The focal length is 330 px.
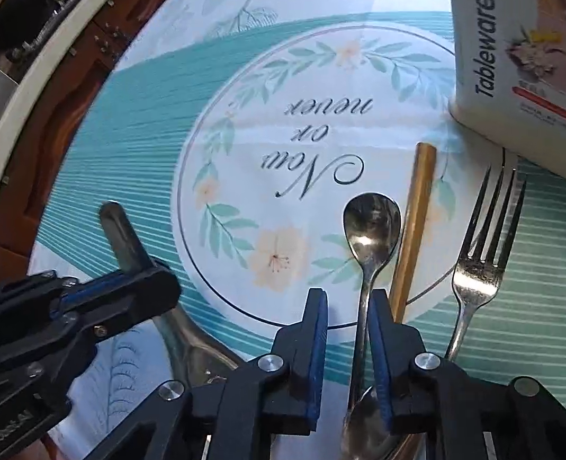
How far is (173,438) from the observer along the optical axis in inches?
2.22

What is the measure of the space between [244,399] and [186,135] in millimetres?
217

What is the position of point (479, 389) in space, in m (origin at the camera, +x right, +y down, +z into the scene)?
(0.043, 0.037, 0.058)

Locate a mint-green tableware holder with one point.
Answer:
(542, 17)

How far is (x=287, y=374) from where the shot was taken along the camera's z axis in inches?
3.02

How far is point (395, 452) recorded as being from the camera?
0.10 m

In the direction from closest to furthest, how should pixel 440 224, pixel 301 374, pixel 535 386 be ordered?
1. pixel 535 386
2. pixel 301 374
3. pixel 440 224

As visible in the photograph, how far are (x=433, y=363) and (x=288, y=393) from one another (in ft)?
0.12

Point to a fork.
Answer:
(484, 261)

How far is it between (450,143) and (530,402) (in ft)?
0.41

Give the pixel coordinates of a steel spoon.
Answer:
(371,223)

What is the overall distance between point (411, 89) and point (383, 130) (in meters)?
0.03

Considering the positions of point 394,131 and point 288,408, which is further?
point 394,131

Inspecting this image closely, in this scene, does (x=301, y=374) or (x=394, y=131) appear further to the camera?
(x=394, y=131)

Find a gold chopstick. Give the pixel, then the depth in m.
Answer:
(418, 218), 0.130 m

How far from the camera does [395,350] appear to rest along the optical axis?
82 mm

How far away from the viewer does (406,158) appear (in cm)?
14.9

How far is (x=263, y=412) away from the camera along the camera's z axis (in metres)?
0.06

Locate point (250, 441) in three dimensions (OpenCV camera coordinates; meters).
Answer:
(-0.008, 0.040, 0.053)

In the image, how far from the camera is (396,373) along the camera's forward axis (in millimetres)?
73

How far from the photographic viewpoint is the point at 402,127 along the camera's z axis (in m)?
0.16
